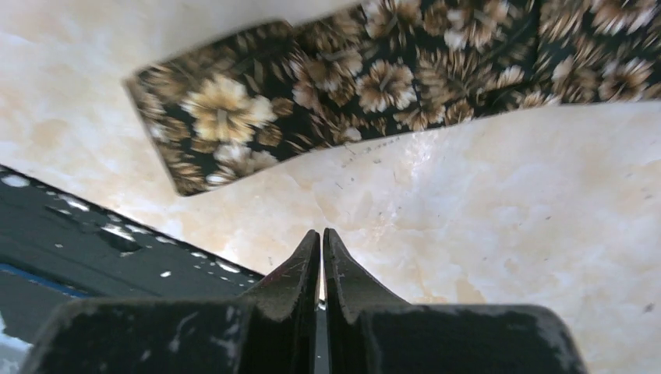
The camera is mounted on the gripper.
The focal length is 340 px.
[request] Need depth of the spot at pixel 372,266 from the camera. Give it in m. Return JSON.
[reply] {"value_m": 0.20}
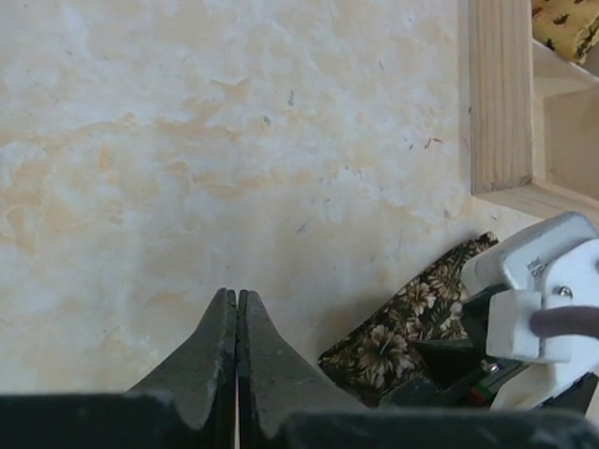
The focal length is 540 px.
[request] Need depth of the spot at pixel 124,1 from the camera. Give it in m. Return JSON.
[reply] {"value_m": 0.27}
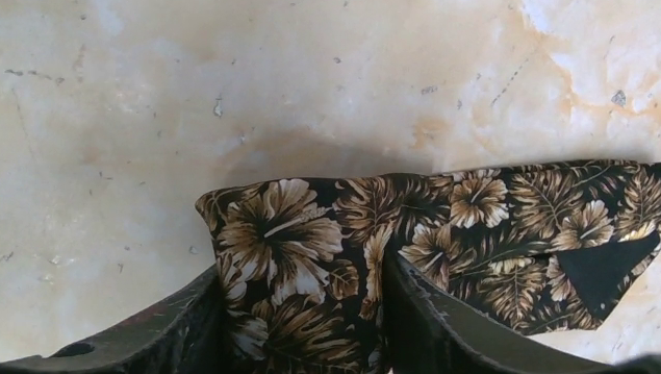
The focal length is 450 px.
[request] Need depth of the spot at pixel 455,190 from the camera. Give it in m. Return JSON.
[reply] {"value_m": 0.16}
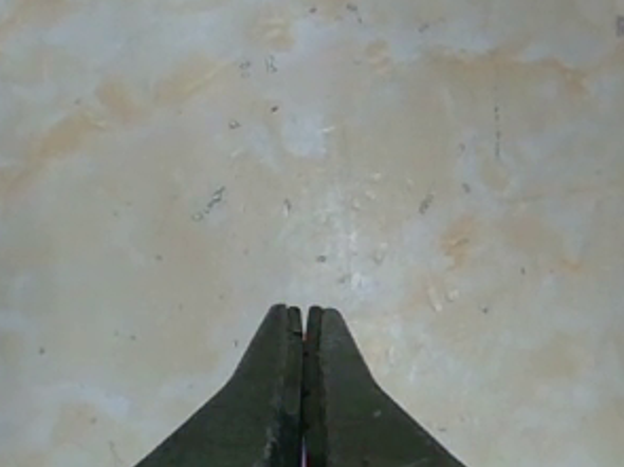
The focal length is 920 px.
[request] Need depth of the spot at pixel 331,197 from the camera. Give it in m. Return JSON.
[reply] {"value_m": 0.25}
